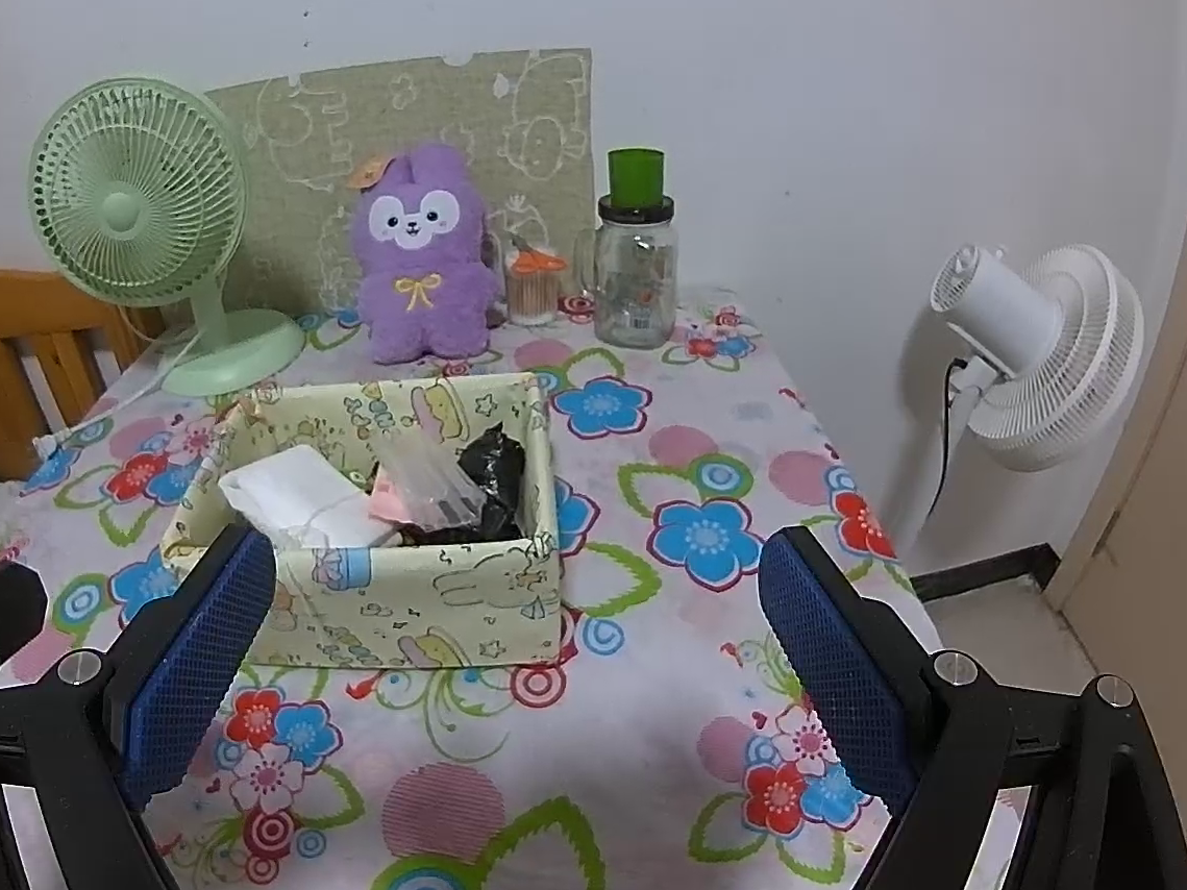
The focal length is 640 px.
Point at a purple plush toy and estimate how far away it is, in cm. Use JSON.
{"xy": [418, 226], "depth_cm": 60.5}
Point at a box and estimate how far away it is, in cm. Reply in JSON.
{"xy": [395, 603], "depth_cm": 28.0}
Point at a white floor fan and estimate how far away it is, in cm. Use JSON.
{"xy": [1055, 340], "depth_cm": 53.0}
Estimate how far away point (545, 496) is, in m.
0.30
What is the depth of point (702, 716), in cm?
27.6
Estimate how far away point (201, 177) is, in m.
0.47
